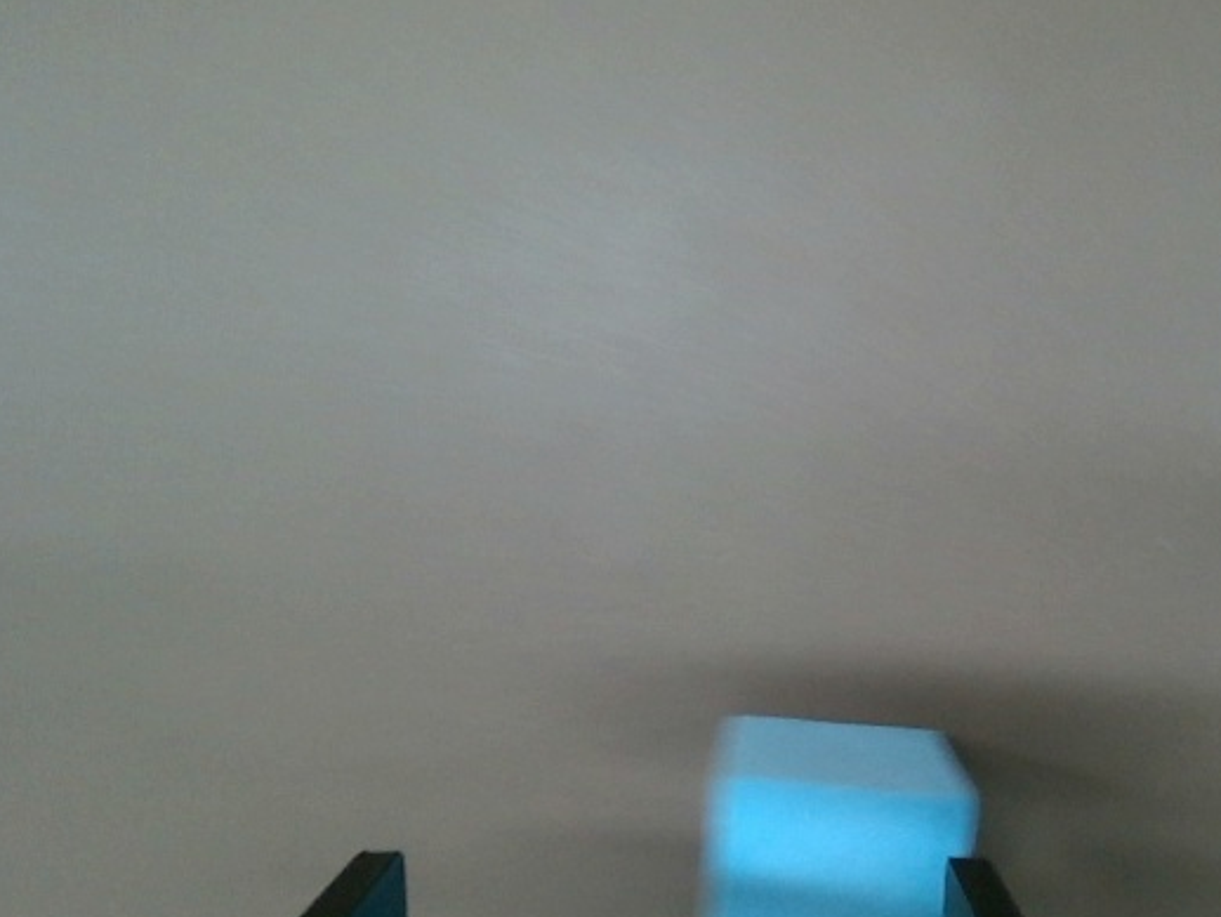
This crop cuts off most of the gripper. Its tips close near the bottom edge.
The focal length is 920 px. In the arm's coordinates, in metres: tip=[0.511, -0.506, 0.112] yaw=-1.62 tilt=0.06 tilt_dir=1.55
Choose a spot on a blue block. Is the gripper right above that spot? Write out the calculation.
Blue block: at (835, 819)
Spot straight below the gripper: (723, 706)
Gap right in the picture ≈ 0.029 m
Gap up in the picture ≈ 0.000 m
Picture right, in the arm's axes = (cos(yaw), sin(yaw)) = (cos(-1.62), sin(-1.62)) = (-0.049, -0.999)
Picture up, in the arm's axes = (-sin(yaw), cos(yaw)) = (0.999, -0.049)
Move = gap right × picture right + gap up × picture up = 0.029 × (-0.049, -0.999) + 0.000 × (0.999, -0.049) = (-0.001, -0.029) m
Goal = tip + move = (0.511, -0.506) + (-0.001, -0.029) = (0.510, -0.535) m
Length of the move = √((-0.001)² + (-0.029)²) = 0.029 m
Lined up (within 0.02 m)? 0.029 ≥ 0.02, so no
